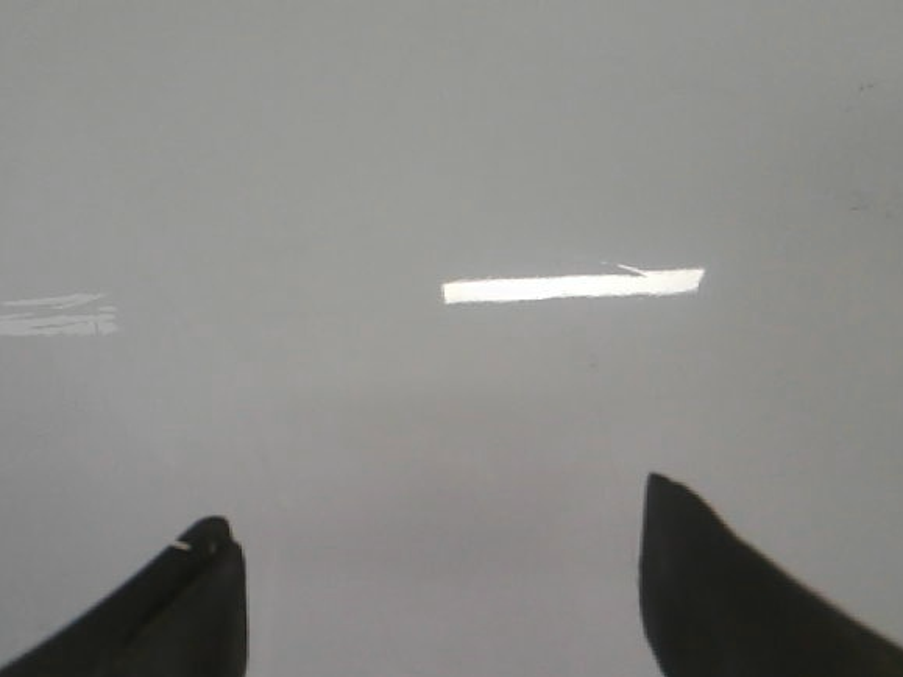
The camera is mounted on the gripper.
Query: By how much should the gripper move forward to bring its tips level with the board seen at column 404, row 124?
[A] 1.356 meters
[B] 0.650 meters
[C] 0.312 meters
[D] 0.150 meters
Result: [C] 0.312 meters
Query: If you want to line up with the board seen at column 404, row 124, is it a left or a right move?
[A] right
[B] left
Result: [B] left
